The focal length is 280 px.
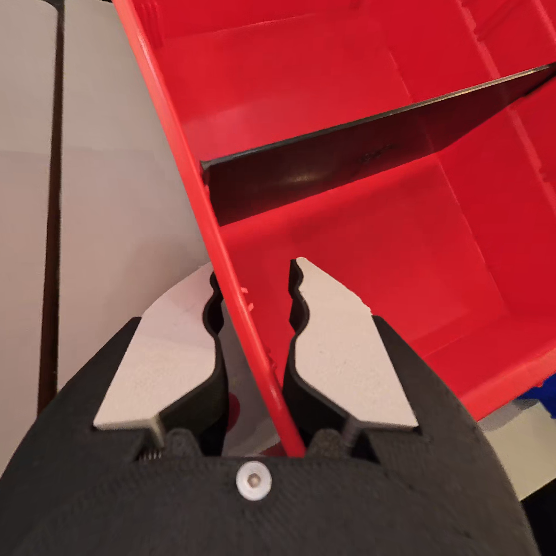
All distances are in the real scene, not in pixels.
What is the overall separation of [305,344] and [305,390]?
0.016 metres

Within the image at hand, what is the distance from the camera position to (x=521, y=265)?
19.9 cm

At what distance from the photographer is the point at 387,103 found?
8.34 inches

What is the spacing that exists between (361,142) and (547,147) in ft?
0.385

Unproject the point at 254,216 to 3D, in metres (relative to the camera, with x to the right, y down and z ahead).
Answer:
(-0.016, -0.038, 0.176)

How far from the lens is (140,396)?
0.064 m

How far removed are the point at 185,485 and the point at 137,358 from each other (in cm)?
3.8

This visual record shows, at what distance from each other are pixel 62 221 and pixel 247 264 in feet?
0.626

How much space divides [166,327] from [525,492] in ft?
1.187

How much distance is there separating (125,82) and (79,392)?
1.420ft

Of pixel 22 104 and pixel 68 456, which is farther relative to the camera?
pixel 22 104

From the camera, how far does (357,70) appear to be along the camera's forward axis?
0.209 meters

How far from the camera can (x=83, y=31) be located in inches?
14.91

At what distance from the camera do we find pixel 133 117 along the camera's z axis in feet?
1.087

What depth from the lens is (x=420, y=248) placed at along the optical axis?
0.205 metres

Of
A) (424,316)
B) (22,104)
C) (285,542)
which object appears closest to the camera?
(285,542)

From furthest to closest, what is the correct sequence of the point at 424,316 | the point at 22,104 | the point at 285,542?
the point at 22,104 > the point at 424,316 > the point at 285,542

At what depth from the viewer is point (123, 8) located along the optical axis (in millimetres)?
81

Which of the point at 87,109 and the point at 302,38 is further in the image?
the point at 87,109

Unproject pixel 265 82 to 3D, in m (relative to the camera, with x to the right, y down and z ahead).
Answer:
(-0.010, -0.129, 0.190)

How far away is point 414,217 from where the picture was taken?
20.6 centimetres

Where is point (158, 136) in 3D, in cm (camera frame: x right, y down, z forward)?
(-14.4, -16.7, 32.9)

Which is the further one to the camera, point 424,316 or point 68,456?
point 424,316
